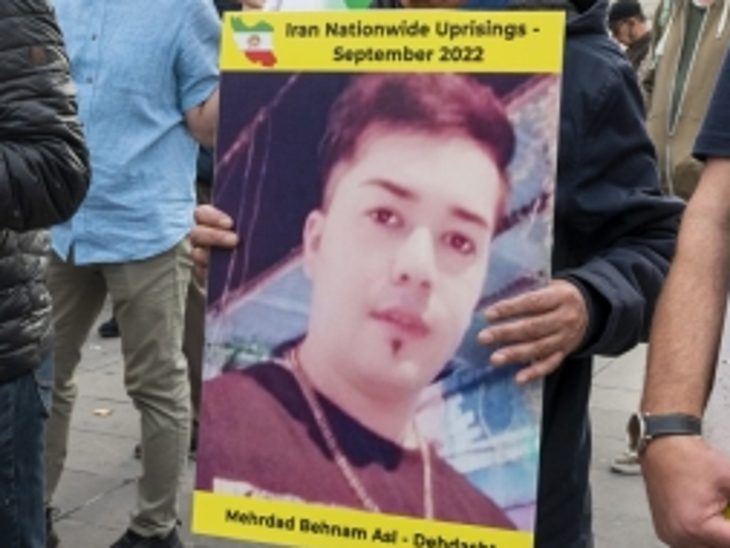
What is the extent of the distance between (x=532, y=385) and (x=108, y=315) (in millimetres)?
6928

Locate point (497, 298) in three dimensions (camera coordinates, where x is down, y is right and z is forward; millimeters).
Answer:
(32, 175, 1570)

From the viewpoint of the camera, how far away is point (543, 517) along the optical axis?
1.84 m

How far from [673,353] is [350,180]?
0.50 m

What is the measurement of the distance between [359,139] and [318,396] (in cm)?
36

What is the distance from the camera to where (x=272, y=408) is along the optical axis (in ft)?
5.64

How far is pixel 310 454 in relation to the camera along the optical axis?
1701 millimetres

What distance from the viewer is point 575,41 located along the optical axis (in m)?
1.79

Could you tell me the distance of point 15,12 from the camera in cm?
224

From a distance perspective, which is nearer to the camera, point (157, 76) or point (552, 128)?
point (552, 128)

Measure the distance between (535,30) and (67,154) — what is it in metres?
1.10

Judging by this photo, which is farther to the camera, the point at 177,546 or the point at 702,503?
the point at 177,546

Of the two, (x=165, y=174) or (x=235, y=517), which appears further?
(x=165, y=174)

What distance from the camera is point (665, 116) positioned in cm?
472

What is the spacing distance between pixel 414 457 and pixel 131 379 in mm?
2578

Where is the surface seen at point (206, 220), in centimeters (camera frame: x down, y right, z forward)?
(-8, -22, 172)

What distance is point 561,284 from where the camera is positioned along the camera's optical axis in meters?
1.61

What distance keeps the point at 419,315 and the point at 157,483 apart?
2574 millimetres

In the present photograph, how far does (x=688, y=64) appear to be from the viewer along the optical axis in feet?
15.4

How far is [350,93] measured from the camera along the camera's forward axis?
65.2 inches

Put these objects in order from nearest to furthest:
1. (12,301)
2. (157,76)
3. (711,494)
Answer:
(711,494)
(12,301)
(157,76)

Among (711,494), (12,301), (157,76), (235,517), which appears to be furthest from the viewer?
(157,76)

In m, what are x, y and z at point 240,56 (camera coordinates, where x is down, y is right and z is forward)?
(-0.31, -0.18, 1.72)
